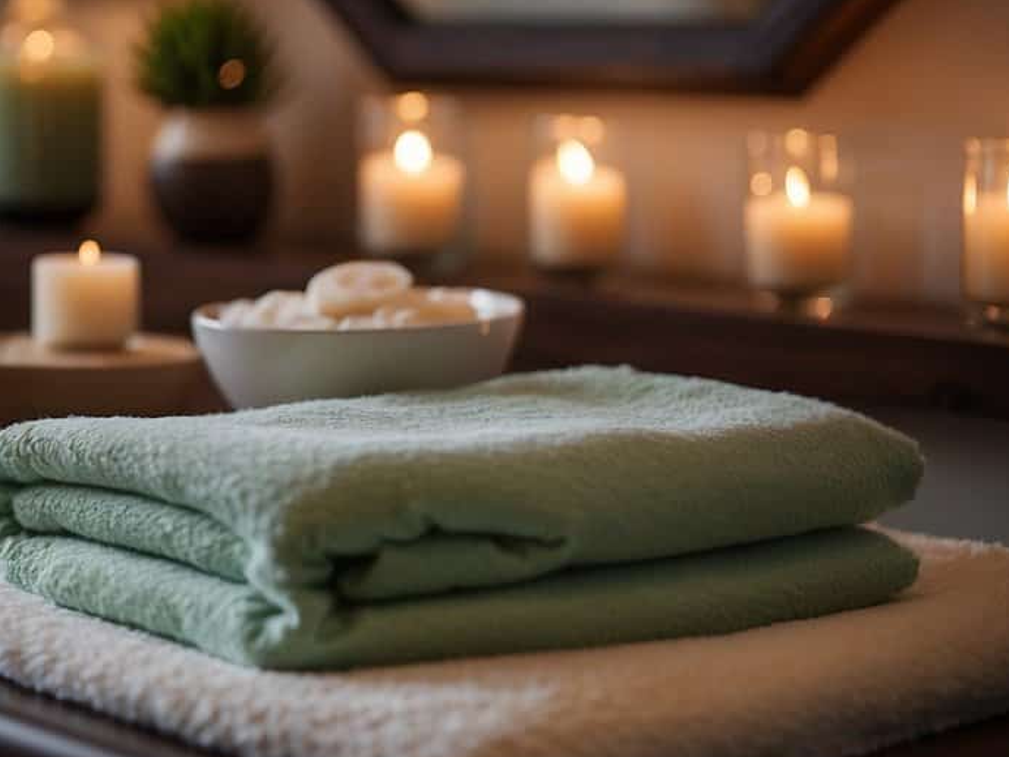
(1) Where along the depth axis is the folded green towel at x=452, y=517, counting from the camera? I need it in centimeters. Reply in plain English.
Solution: The distance between the lens and the folded green towel at x=452, y=517 is 122.0 centimeters.
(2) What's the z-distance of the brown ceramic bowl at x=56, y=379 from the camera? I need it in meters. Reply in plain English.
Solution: The camera sees the brown ceramic bowl at x=56, y=379 at a depth of 1.591 meters.
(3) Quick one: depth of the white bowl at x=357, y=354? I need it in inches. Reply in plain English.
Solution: The white bowl at x=357, y=354 sits 58.9 inches from the camera.
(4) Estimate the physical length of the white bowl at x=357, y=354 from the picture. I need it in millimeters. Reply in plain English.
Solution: The longest side of the white bowl at x=357, y=354 is approximately 137 millimeters.
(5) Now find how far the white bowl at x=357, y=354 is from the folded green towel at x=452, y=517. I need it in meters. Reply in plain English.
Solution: The folded green towel at x=452, y=517 and the white bowl at x=357, y=354 sit about 0.281 meters from each other.
